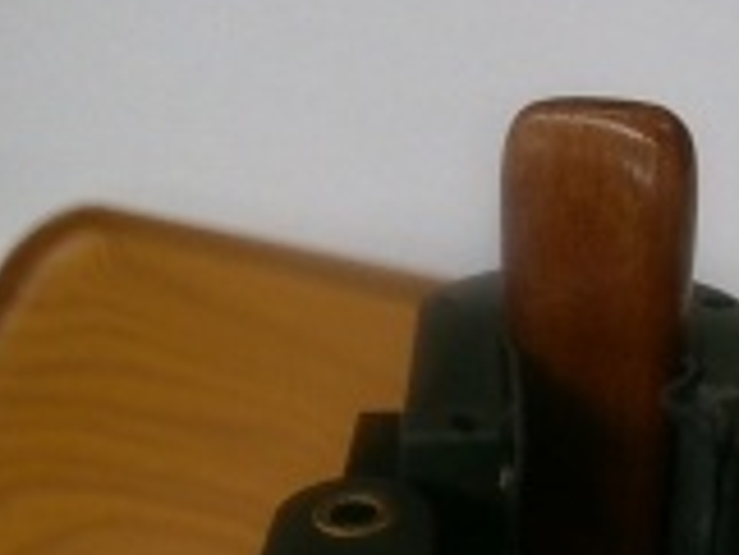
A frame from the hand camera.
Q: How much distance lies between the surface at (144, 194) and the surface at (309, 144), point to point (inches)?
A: 3 in
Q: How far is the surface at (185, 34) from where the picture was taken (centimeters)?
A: 45 cm
